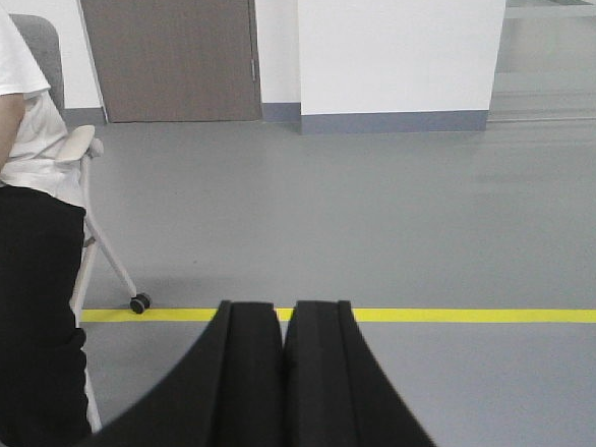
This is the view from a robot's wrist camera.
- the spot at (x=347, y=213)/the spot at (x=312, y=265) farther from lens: the spot at (x=347, y=213)
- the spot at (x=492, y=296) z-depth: 149 cm
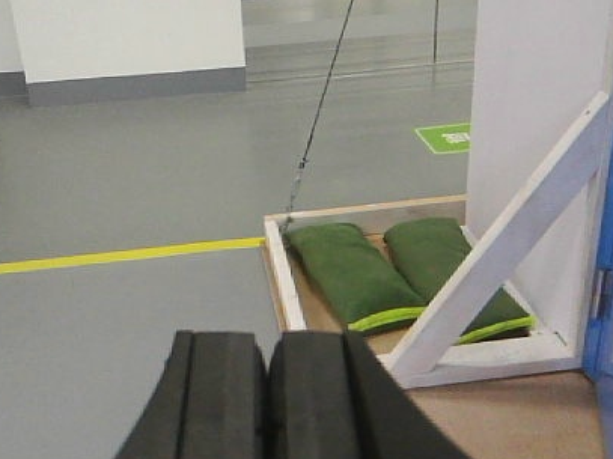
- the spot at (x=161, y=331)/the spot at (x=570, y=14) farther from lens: the spot at (x=161, y=331)
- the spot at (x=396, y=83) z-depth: 332 cm
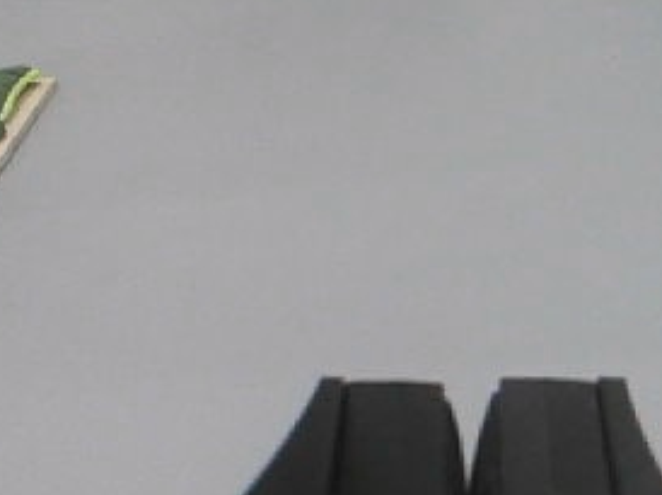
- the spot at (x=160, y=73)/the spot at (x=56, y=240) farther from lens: the spot at (x=160, y=73)
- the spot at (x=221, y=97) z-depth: 227 cm
